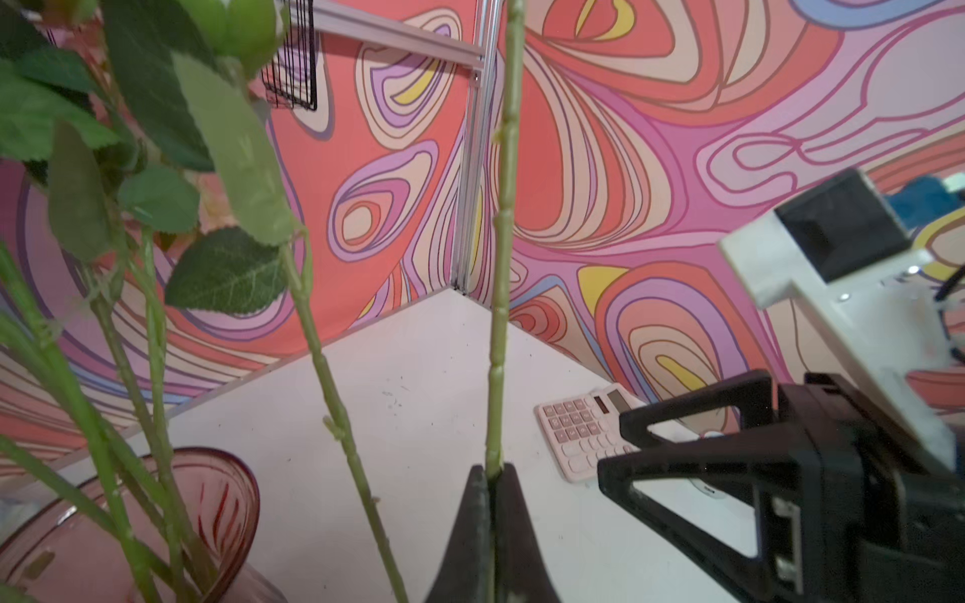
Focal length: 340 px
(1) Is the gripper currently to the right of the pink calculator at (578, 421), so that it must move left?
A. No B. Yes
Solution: A
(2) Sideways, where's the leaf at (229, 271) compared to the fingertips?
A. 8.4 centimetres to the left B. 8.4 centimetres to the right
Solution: A
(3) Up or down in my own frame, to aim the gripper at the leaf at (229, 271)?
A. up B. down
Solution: A
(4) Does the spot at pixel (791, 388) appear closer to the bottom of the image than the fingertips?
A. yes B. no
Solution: B
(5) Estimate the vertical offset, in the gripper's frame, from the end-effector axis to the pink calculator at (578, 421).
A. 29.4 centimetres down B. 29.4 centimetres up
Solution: A
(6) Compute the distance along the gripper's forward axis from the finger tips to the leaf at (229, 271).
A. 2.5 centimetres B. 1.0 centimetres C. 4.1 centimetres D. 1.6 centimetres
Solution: C
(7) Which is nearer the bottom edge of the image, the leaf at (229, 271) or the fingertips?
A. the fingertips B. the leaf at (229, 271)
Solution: A
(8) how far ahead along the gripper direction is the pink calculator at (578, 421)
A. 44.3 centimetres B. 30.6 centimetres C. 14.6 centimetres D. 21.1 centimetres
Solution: B
